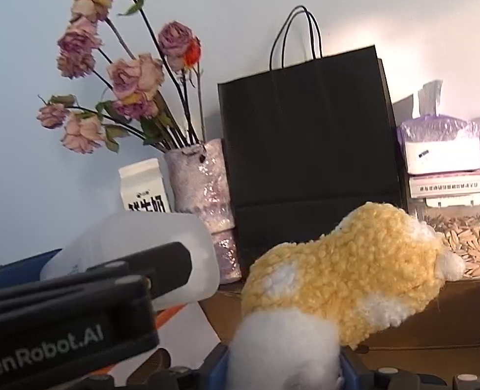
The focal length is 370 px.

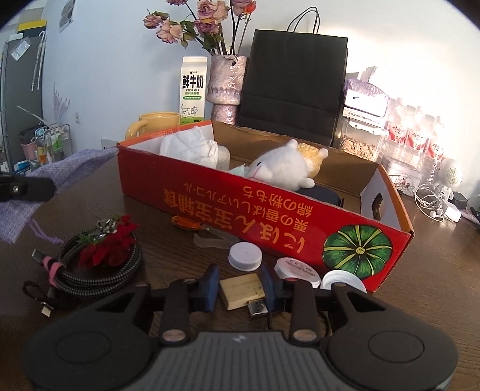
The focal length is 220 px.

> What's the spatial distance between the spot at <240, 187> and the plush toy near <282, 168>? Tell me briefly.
~4.8 cm
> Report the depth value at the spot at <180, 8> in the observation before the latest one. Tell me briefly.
67.3 cm from the camera.
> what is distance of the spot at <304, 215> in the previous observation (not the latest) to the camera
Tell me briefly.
It's about 52.0 cm away.
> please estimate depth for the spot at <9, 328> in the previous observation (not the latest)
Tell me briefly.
6.7 cm.
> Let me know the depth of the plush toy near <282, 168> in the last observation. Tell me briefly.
20.4 cm or so.
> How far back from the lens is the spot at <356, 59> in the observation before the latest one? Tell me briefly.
It's roughly 44.1 cm from the lens.
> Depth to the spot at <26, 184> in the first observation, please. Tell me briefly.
Approximately 104.7 cm.
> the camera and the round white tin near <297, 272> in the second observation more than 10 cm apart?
Yes
